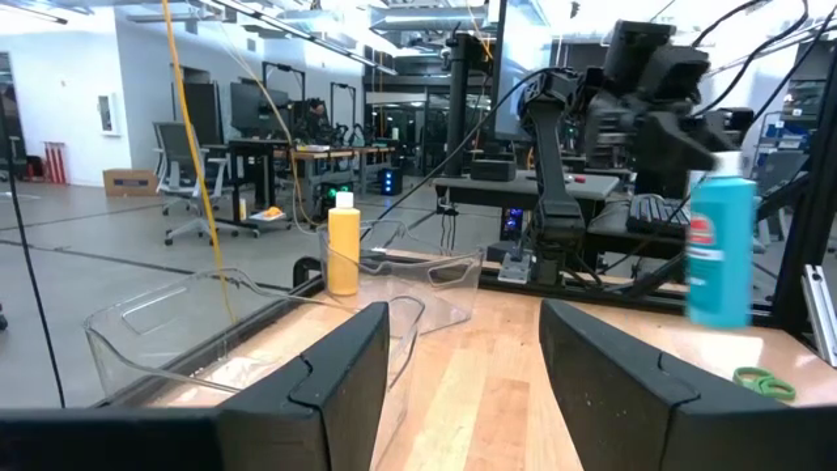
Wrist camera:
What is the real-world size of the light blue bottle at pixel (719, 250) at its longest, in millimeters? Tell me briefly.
In real life, the light blue bottle at pixel (719, 250) is about 159 millimeters long.
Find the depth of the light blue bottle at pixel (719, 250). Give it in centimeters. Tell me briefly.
The camera is separated from the light blue bottle at pixel (719, 250) by 37.9 centimeters.
